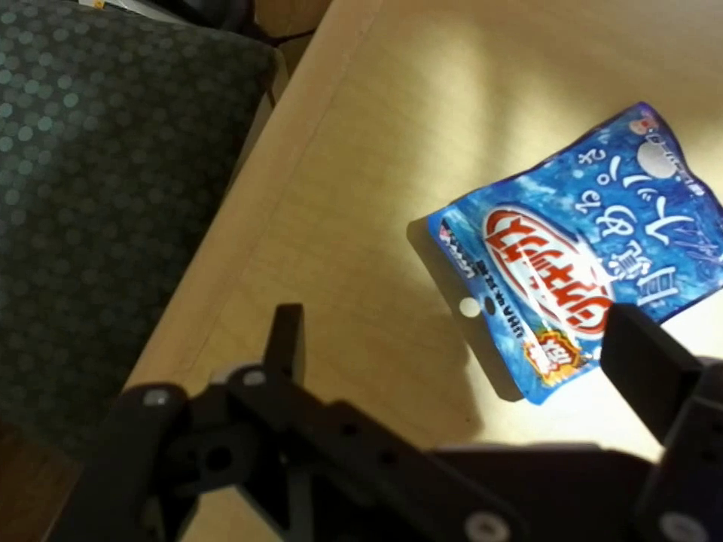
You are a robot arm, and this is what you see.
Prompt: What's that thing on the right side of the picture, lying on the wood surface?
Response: a blue candy packet with Japanese writing

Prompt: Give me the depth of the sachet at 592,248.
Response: 22.1 cm

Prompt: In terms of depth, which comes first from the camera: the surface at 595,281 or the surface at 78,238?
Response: The surface at 595,281

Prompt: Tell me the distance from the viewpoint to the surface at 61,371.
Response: 51.8 cm

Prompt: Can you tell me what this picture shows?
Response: A black robot gripper reaches over a light wooden table toward a blue packet with Japanese writing, with a dark dotted cushion off to the left.

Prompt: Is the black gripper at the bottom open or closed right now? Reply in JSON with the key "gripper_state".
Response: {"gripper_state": "open"}

